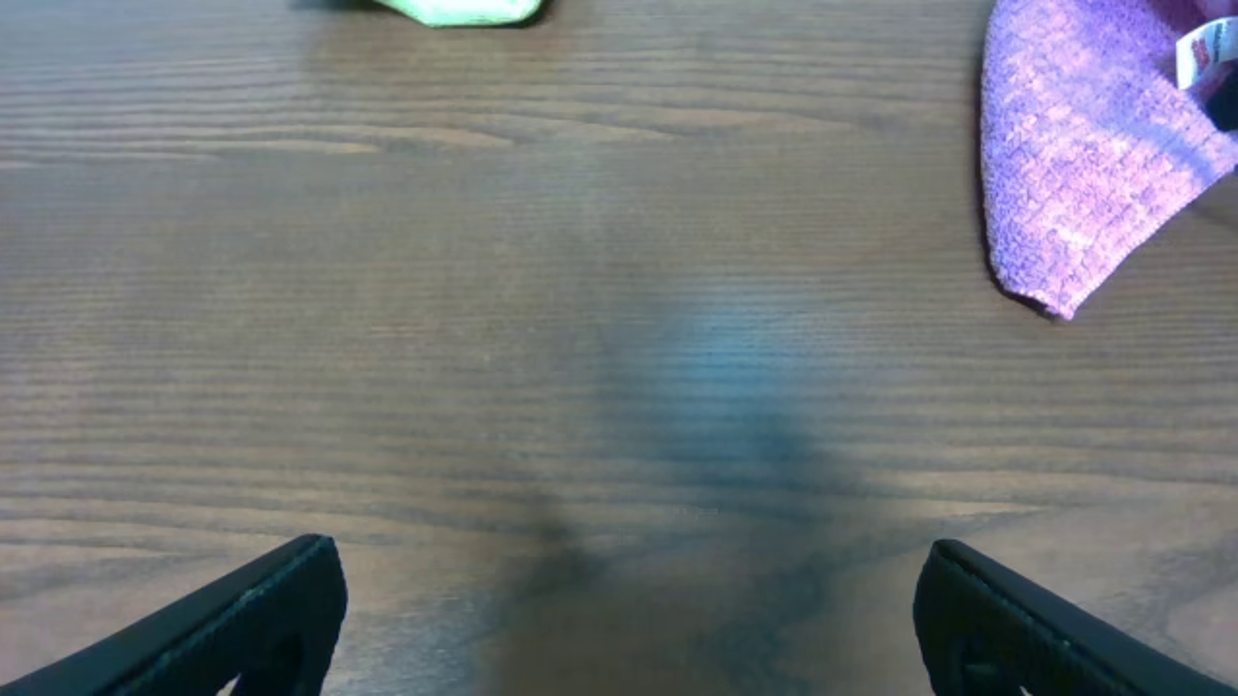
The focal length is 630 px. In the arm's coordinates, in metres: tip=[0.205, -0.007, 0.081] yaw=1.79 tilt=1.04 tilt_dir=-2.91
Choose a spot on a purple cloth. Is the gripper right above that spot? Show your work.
Purple cloth: at (1107, 151)
Where the gripper would land: (624, 658)
Error right in the picture ≈ 0.208 m
Error up in the picture ≈ 0.197 m
Picture right, in the arm's axes = (cos(yaw), sin(yaw)) = (cos(1.79), sin(1.79)) = (-0.217, 0.976)
Picture up, in the arm's axes = (-sin(yaw), cos(yaw)) = (-0.976, -0.217)
Move = error right · picture right + error up · picture up = 0.208 · (-0.217, 0.976) + 0.197 · (-0.976, -0.217) = (-0.237, 0.160) m
Target = tip + move = (0.205, -0.007) + (-0.237, 0.160) = (-0.032, 0.153) m
Length of the move = √((-0.237)² + 0.160²) = 0.286 m
Lined up (within 0.02 m)? 0.286 ≥ 0.02, so no
